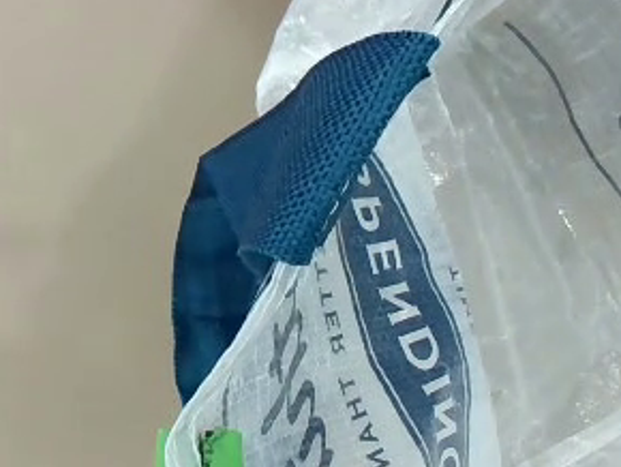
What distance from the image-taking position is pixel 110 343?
356mm

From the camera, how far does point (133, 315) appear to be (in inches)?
14.23

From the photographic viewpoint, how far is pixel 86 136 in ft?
1.195

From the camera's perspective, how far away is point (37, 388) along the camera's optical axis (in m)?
0.344

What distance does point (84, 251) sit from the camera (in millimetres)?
358

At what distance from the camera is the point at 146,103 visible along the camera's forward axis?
0.374 m

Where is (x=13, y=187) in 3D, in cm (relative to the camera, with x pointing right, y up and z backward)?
(-14.1, 2.3, -35.1)

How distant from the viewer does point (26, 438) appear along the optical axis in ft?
1.115

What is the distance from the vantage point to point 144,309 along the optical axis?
0.363 metres

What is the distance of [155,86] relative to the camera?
1.236 ft

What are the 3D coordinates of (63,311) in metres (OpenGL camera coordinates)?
(-0.116, -0.037, -0.352)
